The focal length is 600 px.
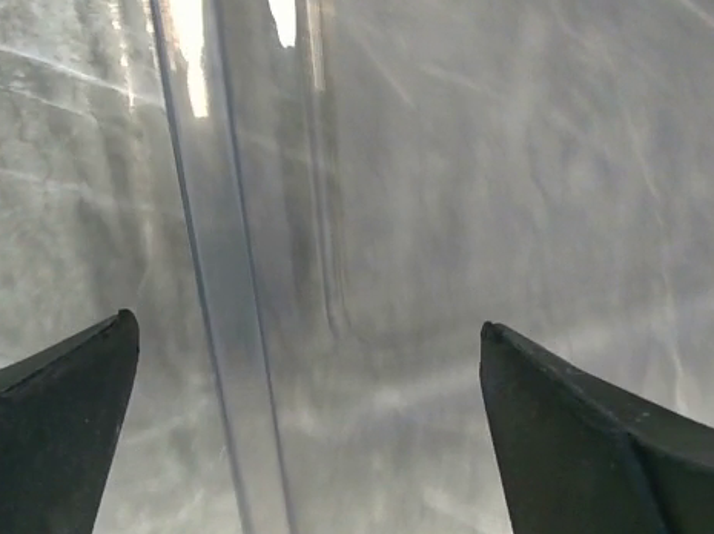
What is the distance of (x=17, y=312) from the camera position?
0.676 ft

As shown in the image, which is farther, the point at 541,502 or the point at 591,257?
the point at 591,257

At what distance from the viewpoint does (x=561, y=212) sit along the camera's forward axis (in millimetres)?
293

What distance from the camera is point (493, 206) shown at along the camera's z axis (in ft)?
0.903

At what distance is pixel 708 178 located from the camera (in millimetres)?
328

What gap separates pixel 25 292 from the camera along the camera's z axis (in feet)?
0.673

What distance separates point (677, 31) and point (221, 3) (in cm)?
21.5

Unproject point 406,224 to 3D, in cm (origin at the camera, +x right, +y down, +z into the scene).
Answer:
(2.1, -1.8, 26.0)

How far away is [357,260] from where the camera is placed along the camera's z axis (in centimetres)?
25.6

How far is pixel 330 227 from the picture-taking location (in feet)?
0.805

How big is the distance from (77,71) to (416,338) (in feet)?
0.588

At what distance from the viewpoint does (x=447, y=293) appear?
282 mm

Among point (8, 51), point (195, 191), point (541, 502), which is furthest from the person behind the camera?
point (195, 191)

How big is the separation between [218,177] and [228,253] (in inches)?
1.19

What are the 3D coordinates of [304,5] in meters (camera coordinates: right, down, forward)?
(-0.019, -0.093, 0.212)

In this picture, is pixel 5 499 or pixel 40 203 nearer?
pixel 5 499

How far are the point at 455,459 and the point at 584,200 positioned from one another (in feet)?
0.488

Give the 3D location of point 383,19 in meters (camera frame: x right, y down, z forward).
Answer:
(0.010, -0.093, 0.225)

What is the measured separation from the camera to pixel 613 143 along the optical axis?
0.292 meters

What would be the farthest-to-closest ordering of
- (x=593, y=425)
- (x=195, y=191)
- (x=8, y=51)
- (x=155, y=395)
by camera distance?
(x=155, y=395), (x=195, y=191), (x=8, y=51), (x=593, y=425)

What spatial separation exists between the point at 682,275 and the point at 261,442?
0.822ft

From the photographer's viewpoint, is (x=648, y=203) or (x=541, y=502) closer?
(x=541, y=502)

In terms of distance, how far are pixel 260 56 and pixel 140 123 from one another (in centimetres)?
4.8
